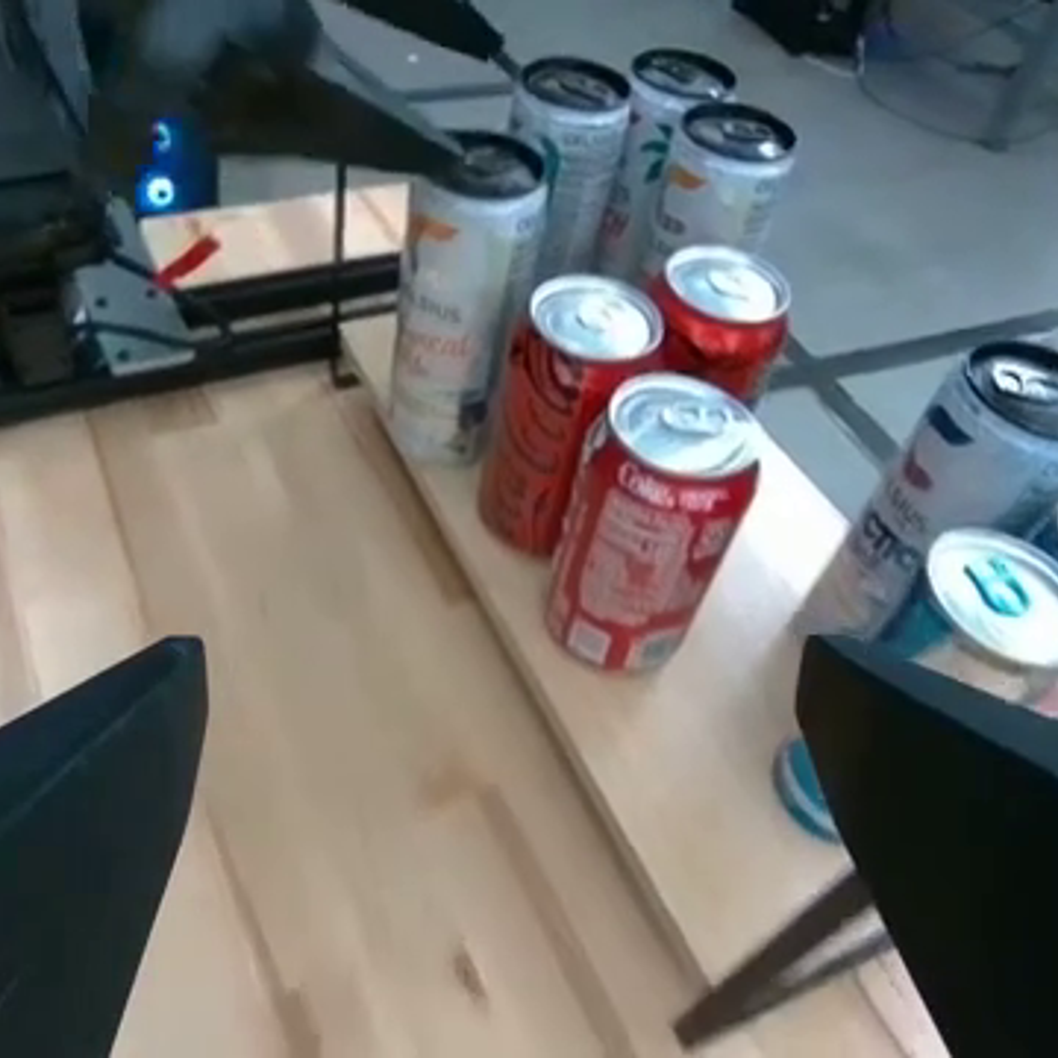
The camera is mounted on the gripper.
**Question:** If a robot told to pick up whichever of the canned beverage at (477, 207) or the red can at (671, 468) is on the right grabbed the wrong one, which did it grab?
**Answer:** the canned beverage

**Question:** Would a left-to-right scan of this photo reach the canned beverage at (477, 207) before the red can at (671, 468)?
**Answer:** yes

